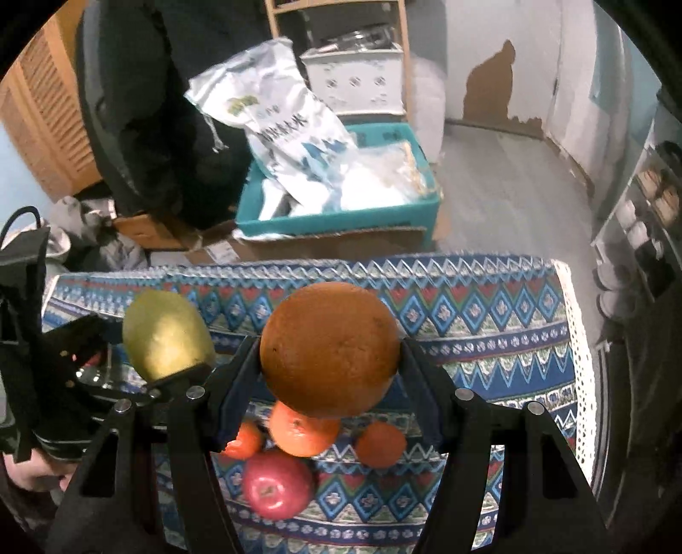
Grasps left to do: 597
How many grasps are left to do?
There are 597 grasps left to do.
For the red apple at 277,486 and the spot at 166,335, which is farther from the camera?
the red apple
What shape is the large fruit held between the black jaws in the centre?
It is round, like a ball.
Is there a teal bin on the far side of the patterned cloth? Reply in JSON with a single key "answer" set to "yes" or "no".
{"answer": "yes"}
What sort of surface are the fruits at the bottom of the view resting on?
A patterned blue tablecloth
